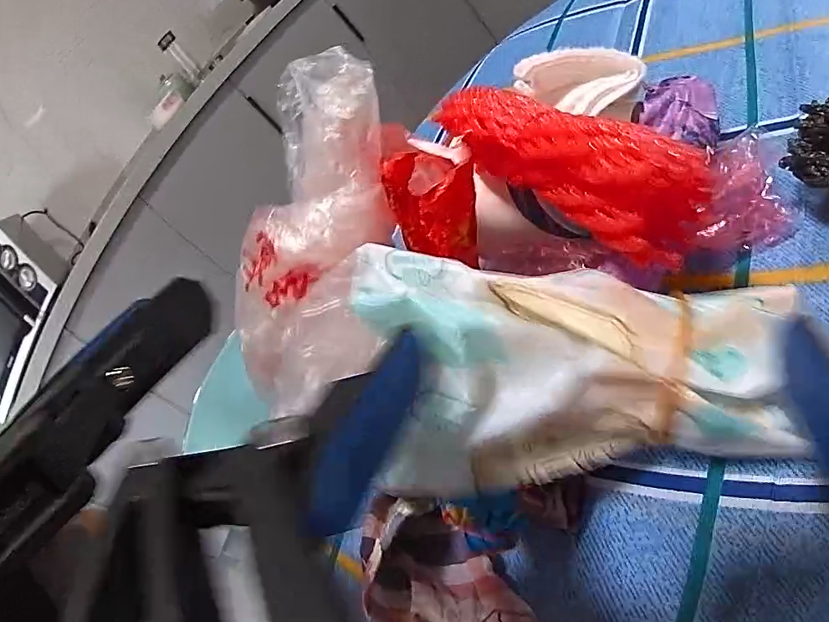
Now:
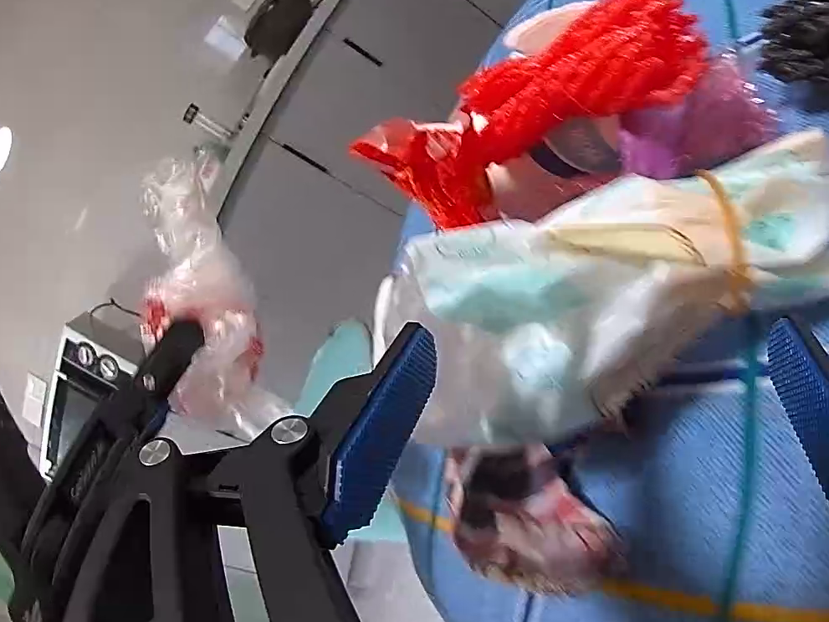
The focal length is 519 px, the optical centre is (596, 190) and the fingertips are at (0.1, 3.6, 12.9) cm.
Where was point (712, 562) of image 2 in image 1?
out of view
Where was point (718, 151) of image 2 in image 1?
[719, 242]
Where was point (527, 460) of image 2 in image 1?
[445, 524]
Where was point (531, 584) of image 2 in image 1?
out of view
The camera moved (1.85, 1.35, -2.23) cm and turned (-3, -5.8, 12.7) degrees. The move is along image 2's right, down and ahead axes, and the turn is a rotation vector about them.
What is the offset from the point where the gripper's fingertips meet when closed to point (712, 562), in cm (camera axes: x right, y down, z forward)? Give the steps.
Match in image 1: out of view, so can't triangulate
Depth ≈ 13.2 cm
Right of the camera ≈ 3.7 cm
Down from the camera ≈ 12.0 cm
From the fingertips = (right, down, depth) − fingertips = (3.7, 12.0, 13.2) − (0.1, 3.6, 12.9) = (3.6, 8.4, 0.3) cm
Between the fingers? no
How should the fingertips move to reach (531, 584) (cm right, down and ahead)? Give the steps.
Match in image 1: out of view, so can't triangulate
Depth ≈ 14.5 cm
Right of the camera ≈ -2.3 cm
Down from the camera ≈ 14.1 cm
From the fingertips = (right, down, depth) − fingertips = (-2.3, 14.1, 14.5) − (0.1, 3.6, 12.9) = (-2.4, 10.5, 1.6) cm
Between the fingers? no
